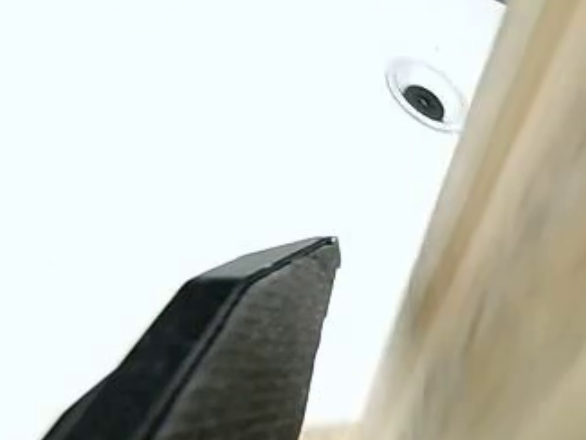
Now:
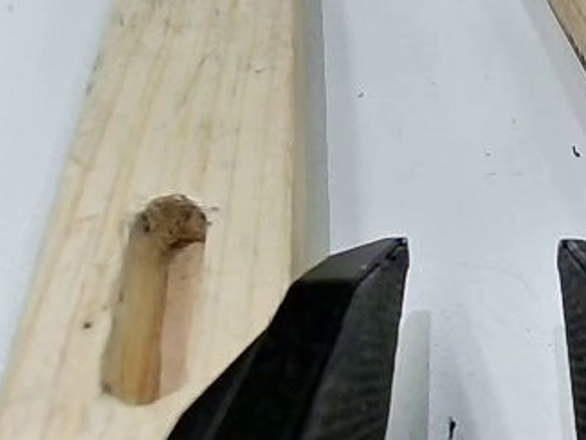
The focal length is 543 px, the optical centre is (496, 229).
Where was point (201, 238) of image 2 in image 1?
out of view
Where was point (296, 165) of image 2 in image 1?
out of view
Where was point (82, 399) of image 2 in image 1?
out of view
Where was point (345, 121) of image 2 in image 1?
out of view
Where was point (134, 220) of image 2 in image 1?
out of view
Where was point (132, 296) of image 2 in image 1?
out of view
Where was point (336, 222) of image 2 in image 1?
out of view
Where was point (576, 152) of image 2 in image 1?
out of view
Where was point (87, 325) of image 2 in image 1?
out of view
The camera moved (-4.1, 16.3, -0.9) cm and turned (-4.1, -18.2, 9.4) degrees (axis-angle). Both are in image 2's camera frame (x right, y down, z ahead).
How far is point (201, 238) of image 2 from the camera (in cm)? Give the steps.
Match in image 1: out of view, so can't triangulate
Depth ≈ 9.6 cm
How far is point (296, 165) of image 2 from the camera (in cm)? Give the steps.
Match in image 1: out of view, so can't triangulate
Depth ≈ 10.2 cm
